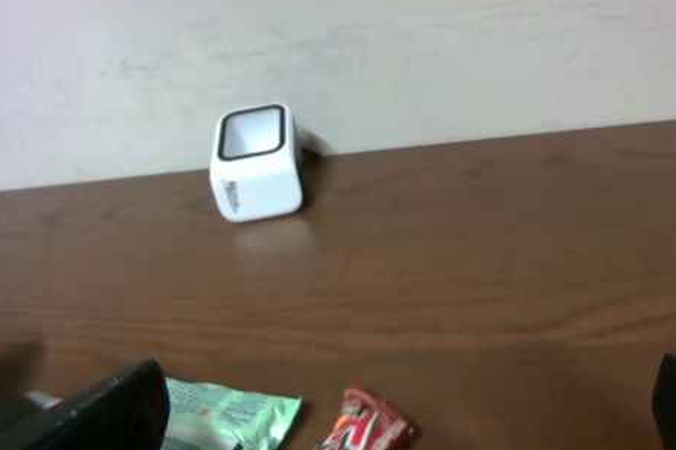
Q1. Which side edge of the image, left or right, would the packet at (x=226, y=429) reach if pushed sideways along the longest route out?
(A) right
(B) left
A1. A

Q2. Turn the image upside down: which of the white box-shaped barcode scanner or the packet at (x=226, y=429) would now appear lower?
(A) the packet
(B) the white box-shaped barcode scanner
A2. B

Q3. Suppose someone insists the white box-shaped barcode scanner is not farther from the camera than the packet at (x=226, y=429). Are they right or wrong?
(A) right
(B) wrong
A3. B

